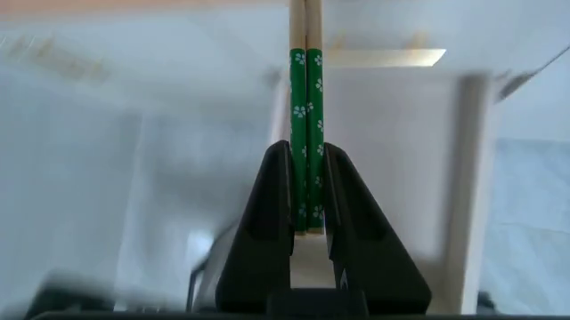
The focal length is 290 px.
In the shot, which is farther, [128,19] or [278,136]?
[278,136]

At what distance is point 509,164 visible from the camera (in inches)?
32.65

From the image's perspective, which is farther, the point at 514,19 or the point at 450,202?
the point at 450,202

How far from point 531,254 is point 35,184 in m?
1.524

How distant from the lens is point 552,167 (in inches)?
31.38

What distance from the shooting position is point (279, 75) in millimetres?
443

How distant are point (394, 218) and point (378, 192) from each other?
0.198 feet

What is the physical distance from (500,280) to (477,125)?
64.7 cm

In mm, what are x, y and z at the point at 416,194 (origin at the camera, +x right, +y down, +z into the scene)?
(269, 70, 588)

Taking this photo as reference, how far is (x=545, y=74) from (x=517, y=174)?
622 millimetres

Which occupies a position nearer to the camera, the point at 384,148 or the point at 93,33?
the point at 93,33

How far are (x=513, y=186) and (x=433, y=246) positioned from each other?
0.457 meters

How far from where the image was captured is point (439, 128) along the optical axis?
0.577 metres

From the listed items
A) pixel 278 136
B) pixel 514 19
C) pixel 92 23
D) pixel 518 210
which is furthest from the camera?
pixel 518 210

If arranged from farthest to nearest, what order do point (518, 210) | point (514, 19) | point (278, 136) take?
point (518, 210) → point (278, 136) → point (514, 19)

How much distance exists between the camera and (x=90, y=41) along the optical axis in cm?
41.5

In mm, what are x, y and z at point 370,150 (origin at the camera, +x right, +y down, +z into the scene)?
(187, -19, 623)

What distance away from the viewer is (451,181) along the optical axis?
22.39 inches

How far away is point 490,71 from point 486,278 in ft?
2.495

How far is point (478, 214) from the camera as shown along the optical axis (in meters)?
0.434

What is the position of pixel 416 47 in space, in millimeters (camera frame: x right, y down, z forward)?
(149, -126, 324)

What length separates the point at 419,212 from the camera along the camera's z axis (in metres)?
0.581

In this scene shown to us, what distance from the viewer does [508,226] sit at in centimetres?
82.5
